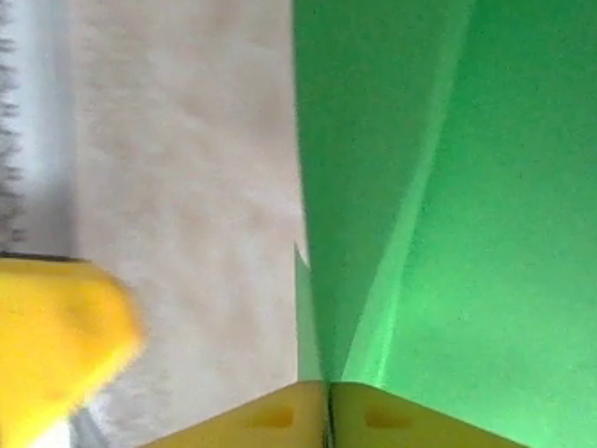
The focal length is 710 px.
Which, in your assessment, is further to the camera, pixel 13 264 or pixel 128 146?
pixel 128 146

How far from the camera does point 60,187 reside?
692 mm

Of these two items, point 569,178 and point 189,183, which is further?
point 189,183

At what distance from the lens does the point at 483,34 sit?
0.594ft

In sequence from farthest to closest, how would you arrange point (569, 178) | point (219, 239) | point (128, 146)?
1. point (128, 146)
2. point (219, 239)
3. point (569, 178)

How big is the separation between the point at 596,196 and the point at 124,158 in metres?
0.378

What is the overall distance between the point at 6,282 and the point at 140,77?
263 millimetres

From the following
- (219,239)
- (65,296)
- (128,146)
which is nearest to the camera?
(65,296)

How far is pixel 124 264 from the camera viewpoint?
522 millimetres

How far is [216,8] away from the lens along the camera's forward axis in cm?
32.8

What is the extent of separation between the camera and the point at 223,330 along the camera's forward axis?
1.221 ft

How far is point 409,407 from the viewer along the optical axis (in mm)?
83

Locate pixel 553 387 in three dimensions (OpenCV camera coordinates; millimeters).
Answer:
(66, 42, 184)

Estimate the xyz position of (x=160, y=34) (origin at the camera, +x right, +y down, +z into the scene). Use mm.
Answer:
(-79, -108, 397)

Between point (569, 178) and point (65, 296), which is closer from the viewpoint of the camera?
point (569, 178)

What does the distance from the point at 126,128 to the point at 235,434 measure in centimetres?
42.2

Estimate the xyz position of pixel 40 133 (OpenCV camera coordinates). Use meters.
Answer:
(-0.244, -0.087, 0.672)

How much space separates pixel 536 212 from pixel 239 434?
12.5 cm

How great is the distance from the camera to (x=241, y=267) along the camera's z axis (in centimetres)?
34.4

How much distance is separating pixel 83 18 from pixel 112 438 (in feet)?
1.156

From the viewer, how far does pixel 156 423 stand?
0.502m

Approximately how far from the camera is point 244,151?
322mm

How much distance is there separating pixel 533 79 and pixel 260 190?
0.161 metres
